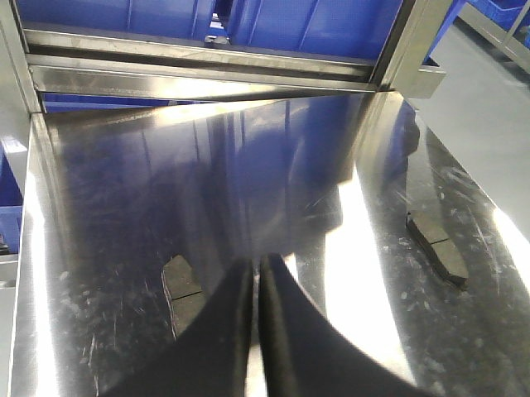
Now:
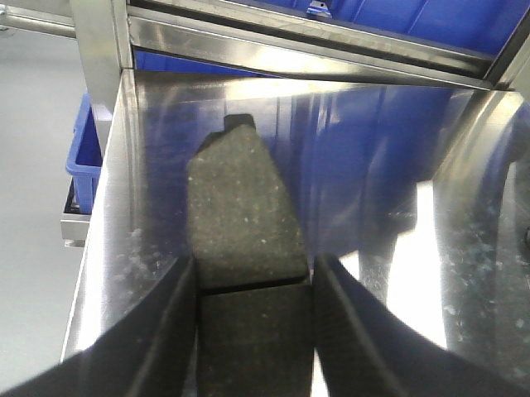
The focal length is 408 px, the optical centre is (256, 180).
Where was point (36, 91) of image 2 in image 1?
out of view
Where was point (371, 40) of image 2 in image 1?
[267, 60]
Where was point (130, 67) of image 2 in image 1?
[39, 111]
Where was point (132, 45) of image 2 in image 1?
[38, 91]
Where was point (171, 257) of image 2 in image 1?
[101, 293]
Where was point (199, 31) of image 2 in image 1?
[103, 71]
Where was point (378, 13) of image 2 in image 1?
[270, 34]
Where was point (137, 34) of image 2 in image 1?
[41, 80]
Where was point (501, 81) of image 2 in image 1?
[383, 82]
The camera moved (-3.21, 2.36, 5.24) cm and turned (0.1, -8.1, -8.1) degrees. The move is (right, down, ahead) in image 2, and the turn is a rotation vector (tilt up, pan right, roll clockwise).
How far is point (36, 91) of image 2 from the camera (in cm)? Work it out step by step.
Same point in image 1: out of view, so can't triangulate
Estimated depth: about 143.4 cm
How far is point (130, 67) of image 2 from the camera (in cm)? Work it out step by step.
Same point in image 1: (39, 111)
Lens distortion: small
Without the rotation = (39, 111) rotated by (-0.1, 8.1, 8.1) degrees = (119, 92)
Parallax in y = 92 - 67 = 25 px
Pixels from centre = 92 - 180 = -88 px
Depth = (focal length * move down - pixels from centre * move ahead) / parallax = (408 * 2.36 - (-88) * 5.24) / 25 = (962.88 - (-461.12)) / 25 = 1424 / 25 = 57.0 cm
